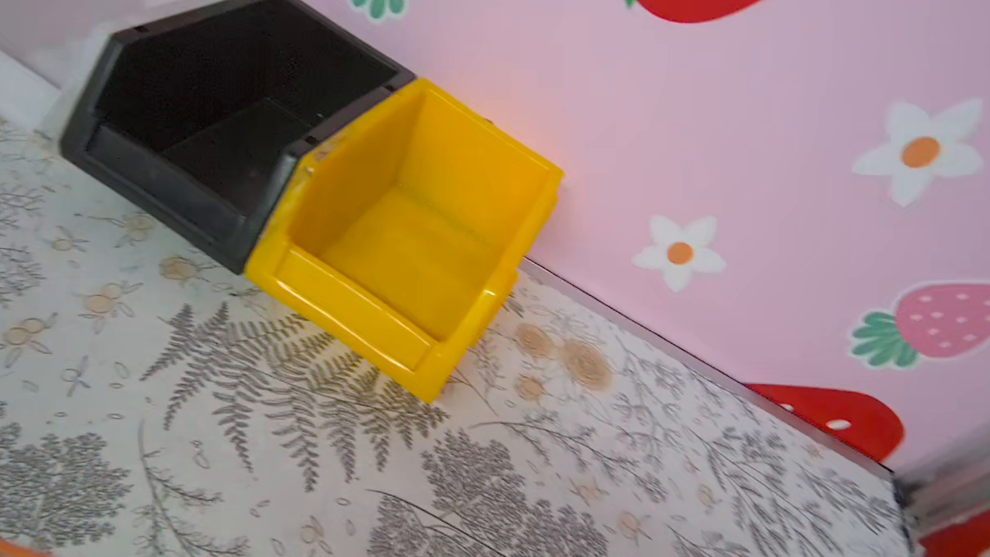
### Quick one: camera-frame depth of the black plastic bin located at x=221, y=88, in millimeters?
385 mm.

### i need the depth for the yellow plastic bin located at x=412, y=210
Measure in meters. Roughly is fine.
0.42 m.

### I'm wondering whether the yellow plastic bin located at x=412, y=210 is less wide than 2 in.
No.

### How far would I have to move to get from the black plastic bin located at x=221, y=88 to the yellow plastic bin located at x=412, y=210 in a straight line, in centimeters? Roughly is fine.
15 cm.

